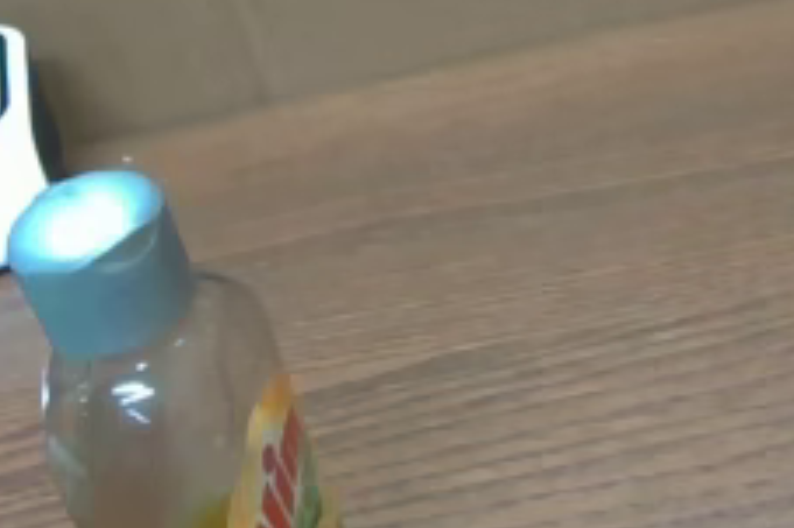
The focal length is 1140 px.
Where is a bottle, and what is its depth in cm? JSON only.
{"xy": [201, 508], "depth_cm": 22.2}
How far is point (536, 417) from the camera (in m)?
0.369
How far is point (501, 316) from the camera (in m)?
0.422
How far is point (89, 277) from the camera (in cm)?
20.9
